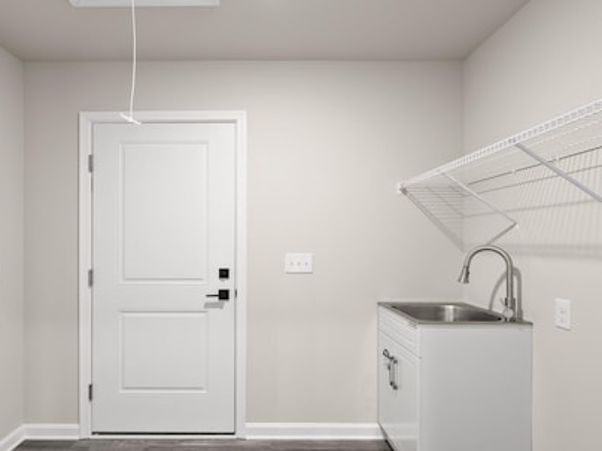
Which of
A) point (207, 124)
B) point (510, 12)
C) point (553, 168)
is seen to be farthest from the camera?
point (207, 124)

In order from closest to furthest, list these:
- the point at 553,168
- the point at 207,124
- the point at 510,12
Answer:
the point at 553,168, the point at 510,12, the point at 207,124

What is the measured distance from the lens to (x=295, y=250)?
3149 mm

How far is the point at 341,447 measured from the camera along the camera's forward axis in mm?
2959

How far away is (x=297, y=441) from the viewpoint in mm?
3022

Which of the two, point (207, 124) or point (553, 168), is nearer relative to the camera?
point (553, 168)

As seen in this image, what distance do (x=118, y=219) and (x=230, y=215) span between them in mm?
749

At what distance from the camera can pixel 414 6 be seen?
2.55 metres

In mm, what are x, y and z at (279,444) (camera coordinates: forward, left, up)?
(2963, 144, -1431)

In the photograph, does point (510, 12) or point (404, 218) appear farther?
point (404, 218)

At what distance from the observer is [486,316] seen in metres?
2.79

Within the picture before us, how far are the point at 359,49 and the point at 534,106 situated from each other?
3.68 ft

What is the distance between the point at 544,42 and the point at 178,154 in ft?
7.05

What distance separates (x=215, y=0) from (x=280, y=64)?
0.86 metres

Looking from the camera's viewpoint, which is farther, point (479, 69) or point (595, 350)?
point (479, 69)

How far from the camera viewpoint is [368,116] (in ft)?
10.6

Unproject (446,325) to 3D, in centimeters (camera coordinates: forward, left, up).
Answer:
(236, -72, -50)

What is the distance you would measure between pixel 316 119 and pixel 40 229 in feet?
6.53

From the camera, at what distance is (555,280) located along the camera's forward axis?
225cm

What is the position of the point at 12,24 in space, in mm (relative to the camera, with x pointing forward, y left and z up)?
(2591, 1611, 1117)

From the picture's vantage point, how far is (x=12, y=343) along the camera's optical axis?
9.31 feet

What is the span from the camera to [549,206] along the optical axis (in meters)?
2.31

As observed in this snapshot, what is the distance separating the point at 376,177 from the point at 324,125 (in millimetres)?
494
